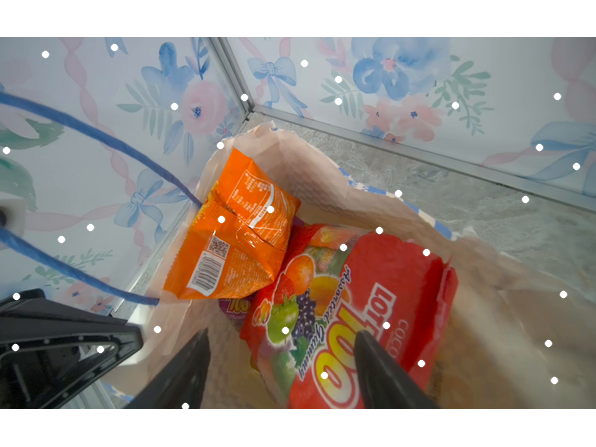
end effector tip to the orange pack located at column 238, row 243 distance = 8.8 cm
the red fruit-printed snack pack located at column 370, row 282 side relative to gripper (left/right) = right
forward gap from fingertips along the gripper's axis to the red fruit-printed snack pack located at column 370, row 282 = 3.8 cm
